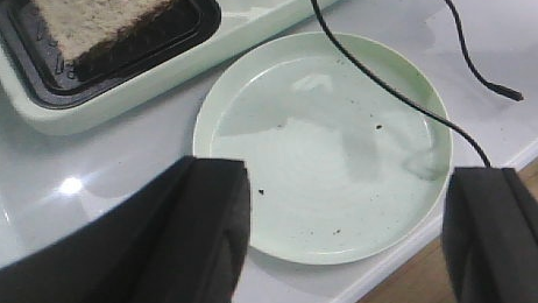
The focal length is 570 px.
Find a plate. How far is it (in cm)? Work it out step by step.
Location: (347, 166)
Opposite edges: (214, 84), (409, 233)
Size in pixels = √((409 - 214)² + (233 - 84)²) = 245 px
Actual size ≈ 17.9 cm
Depth = focal length × actual size / size in pixels = 570 × 17.9 / 245 = 41.6 cm
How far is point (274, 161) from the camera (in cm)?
41.4
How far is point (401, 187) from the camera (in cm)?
40.8
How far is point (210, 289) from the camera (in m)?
0.080
